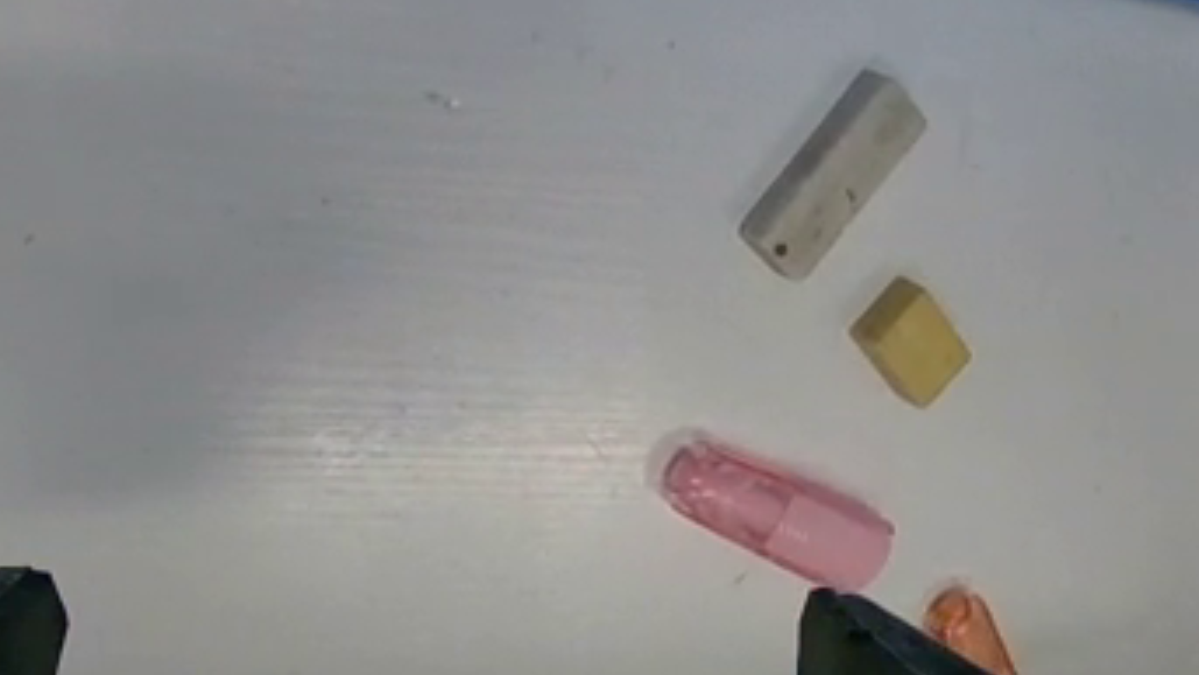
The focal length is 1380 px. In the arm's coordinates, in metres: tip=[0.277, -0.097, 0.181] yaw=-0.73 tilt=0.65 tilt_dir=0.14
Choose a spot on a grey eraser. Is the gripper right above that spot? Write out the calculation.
Grey eraser: at (830, 169)
Spot straight below the gripper: (98, 249)
Error right in the image ≈ 0.183 m
Error up in the image ≈ 0.004 m
Image right, in the arm's axes = (cos(yaw), sin(yaw)) = (cos(-0.73), sin(-0.73)) = (0.745, -0.667)
Image up, in the arm's axes = (-sin(yaw), cos(yaw)) = (0.667, 0.745)
Move = error right * image right + error up * image up = 0.183 * (0.745, -0.667) + 0.004 * (0.667, 0.745) = (0.139, -0.119) m
Target = tip + move = (0.277, -0.097) + (0.139, -0.119) = (0.416, -0.216) m
Length of the move = sqrt(0.139^2 + (-0.119)^2) = 0.183 m
Lined up (within 0.02 m)? 0.183 >= 0.02, so no
